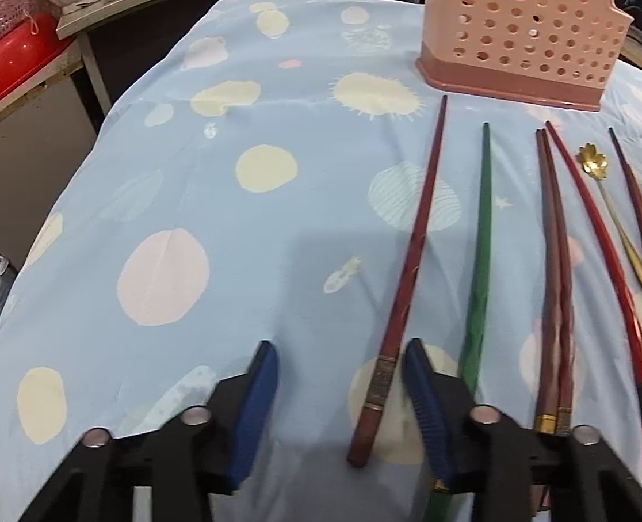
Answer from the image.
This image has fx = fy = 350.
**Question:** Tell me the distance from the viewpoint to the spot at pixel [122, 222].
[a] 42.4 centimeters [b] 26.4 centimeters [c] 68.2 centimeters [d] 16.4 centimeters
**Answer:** [d] 16.4 centimeters

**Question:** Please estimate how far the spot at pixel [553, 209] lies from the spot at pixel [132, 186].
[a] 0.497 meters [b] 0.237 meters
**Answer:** [b] 0.237 meters

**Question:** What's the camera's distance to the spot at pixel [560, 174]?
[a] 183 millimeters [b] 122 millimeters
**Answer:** [a] 183 millimeters

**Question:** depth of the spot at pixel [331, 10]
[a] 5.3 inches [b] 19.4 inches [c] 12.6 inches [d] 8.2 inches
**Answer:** [c] 12.6 inches

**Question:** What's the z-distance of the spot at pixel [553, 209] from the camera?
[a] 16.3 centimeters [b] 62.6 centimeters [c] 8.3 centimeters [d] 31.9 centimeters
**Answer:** [a] 16.3 centimeters

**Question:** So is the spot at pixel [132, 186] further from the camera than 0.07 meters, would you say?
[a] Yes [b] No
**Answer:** [a] Yes

